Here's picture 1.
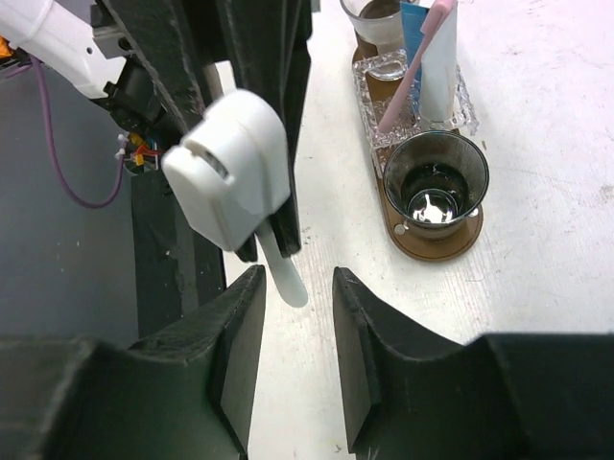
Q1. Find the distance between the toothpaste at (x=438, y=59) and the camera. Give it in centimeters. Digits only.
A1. 28.8

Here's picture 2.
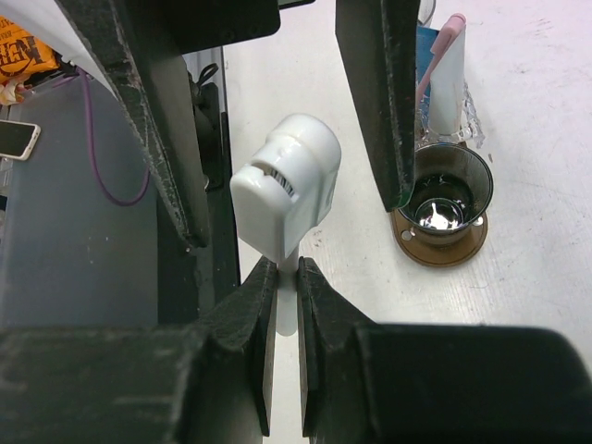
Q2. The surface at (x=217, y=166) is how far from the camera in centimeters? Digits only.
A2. 56.8

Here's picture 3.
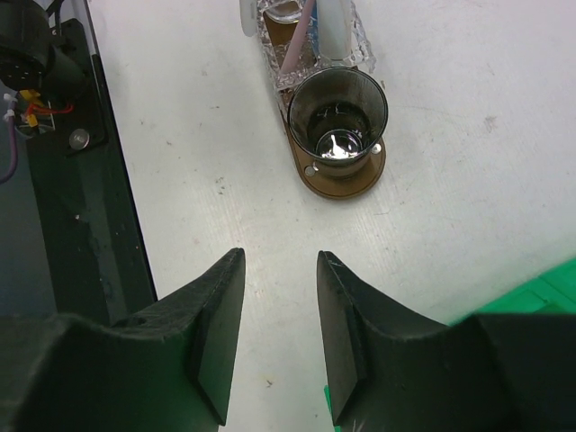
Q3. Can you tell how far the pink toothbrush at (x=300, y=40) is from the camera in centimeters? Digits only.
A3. 33.4

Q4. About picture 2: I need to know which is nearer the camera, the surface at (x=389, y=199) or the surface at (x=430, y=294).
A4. surface at (x=389, y=199)

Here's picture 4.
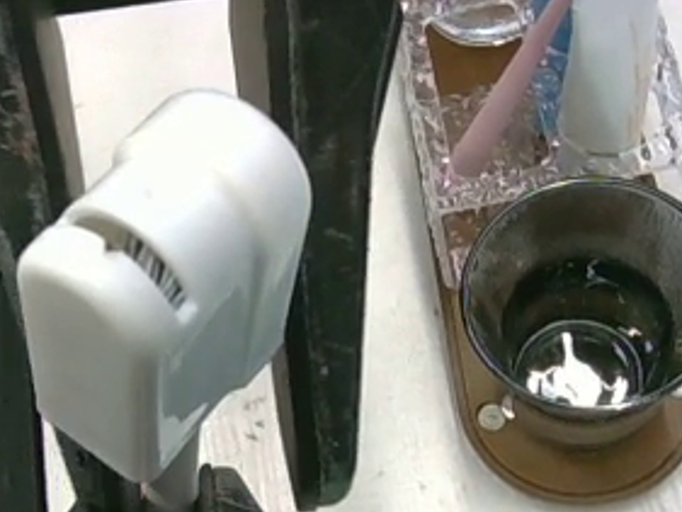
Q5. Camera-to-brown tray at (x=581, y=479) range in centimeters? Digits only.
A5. 40.9

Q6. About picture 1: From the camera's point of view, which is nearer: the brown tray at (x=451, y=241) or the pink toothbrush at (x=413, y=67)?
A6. pink toothbrush

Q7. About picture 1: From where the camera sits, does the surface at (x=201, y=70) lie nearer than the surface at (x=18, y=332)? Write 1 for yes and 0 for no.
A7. 1

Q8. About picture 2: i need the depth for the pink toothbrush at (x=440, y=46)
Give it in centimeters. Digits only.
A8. 29.4

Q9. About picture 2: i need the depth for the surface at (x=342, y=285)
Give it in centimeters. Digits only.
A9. 45.4

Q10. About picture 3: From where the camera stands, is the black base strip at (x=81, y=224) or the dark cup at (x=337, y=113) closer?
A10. dark cup

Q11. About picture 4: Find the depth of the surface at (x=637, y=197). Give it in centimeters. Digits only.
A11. 34.1

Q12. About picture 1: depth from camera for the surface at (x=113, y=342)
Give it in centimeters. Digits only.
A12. 51.6

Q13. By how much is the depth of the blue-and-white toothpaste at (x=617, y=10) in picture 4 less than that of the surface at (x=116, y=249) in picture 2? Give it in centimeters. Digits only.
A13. 27.2

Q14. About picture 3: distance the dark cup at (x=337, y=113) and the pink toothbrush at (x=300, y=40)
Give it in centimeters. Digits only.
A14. 7.7

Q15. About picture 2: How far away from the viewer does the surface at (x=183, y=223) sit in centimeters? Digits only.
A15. 9.3

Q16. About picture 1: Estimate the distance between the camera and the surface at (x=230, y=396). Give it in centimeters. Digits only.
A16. 8.6

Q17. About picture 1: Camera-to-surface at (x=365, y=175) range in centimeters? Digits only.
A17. 46.9

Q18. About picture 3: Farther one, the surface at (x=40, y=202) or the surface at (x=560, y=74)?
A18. surface at (x=40, y=202)

